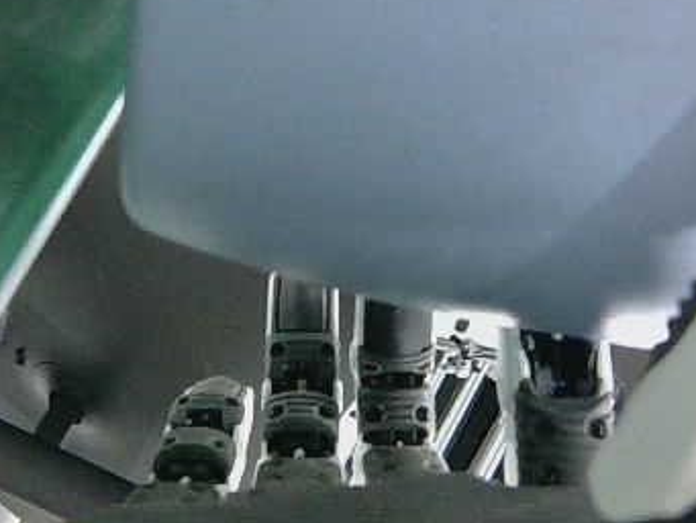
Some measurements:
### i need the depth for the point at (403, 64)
~110 mm

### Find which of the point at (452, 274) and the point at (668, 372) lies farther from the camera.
the point at (452, 274)

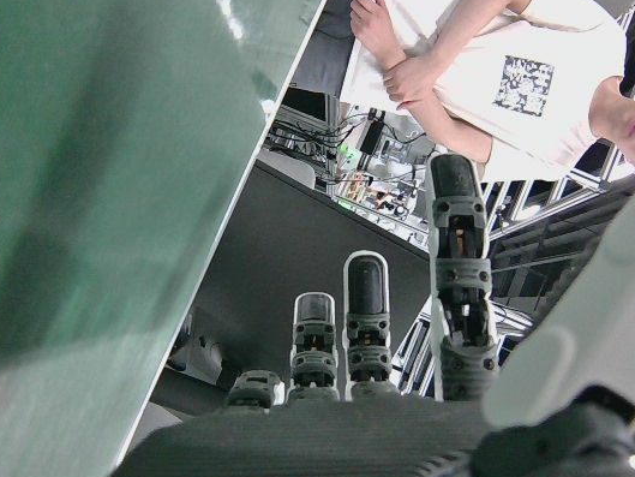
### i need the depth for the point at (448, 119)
~1316 mm

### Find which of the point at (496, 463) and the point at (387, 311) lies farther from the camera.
the point at (387, 311)

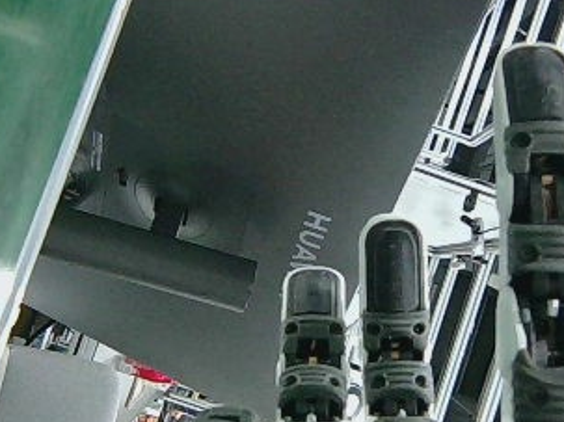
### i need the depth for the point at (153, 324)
~821 mm

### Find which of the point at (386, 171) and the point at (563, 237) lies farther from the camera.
the point at (386, 171)

